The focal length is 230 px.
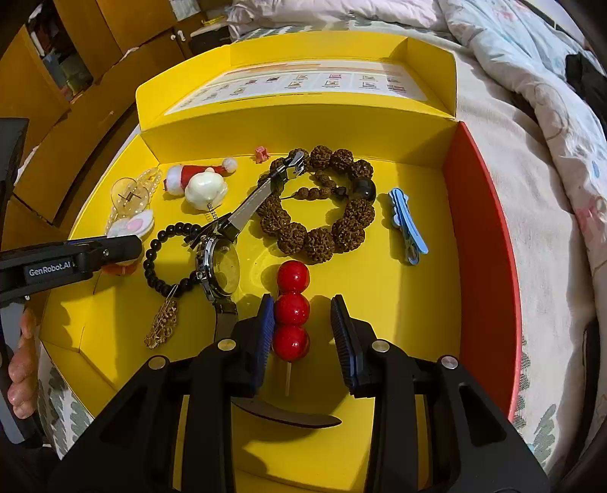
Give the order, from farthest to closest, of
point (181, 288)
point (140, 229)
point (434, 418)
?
point (140, 229), point (181, 288), point (434, 418)

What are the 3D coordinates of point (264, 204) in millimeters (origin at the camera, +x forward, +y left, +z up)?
(156, 24, 27)

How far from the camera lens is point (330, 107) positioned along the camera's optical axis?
0.16 meters

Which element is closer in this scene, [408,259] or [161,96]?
[408,259]

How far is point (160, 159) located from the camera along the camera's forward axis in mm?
242

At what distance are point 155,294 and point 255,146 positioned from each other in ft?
0.52

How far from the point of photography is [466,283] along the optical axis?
4.60 inches

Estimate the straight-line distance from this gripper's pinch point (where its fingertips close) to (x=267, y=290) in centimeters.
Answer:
2.6

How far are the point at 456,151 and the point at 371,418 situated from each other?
18.8cm

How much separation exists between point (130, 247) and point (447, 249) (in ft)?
0.74

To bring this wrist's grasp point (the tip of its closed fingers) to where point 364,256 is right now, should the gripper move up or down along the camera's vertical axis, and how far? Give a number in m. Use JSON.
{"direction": "up", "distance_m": 0.029}

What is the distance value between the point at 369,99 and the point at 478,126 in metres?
0.16

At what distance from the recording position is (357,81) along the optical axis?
0.19 m

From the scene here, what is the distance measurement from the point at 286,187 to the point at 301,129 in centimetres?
5.3

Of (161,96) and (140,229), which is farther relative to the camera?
(161,96)

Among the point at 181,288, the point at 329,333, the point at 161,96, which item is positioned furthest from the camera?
the point at 161,96

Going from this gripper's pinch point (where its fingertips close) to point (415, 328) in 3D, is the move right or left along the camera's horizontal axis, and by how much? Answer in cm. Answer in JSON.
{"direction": "right", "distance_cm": 6.5}

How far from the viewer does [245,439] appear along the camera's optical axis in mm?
98

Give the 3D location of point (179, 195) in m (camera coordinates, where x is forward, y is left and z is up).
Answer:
(0.199, 0.113, 0.046)

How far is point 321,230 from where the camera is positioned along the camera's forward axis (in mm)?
139

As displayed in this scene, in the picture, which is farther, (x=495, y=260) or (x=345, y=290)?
(x=345, y=290)

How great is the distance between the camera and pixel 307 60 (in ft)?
0.93

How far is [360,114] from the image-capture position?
15.8 centimetres

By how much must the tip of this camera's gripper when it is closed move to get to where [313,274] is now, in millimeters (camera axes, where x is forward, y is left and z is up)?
(14, -7, 18)

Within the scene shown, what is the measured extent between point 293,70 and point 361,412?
13.44 inches

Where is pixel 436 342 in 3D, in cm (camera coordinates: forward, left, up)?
(11.0, -7.8, -5.6)

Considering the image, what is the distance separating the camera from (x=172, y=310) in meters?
0.14
